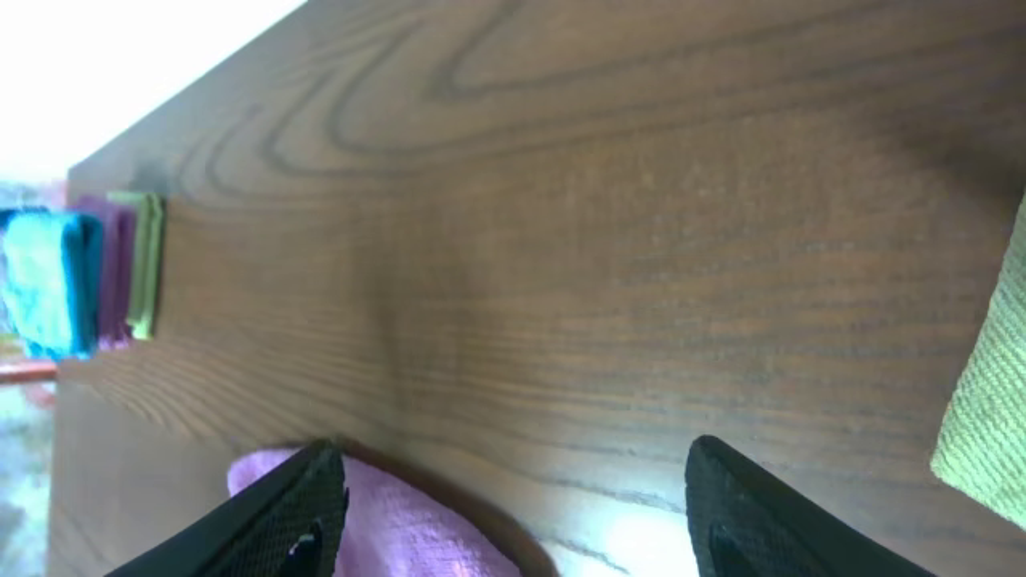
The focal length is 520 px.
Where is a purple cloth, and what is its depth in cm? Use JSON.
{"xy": [116, 215], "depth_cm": 53.0}
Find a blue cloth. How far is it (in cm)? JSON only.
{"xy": [52, 239], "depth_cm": 50.3}
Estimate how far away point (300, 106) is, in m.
0.379
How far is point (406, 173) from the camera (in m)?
0.298
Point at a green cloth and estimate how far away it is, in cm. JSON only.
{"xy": [145, 201], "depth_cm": 54.7}
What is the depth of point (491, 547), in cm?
24.1
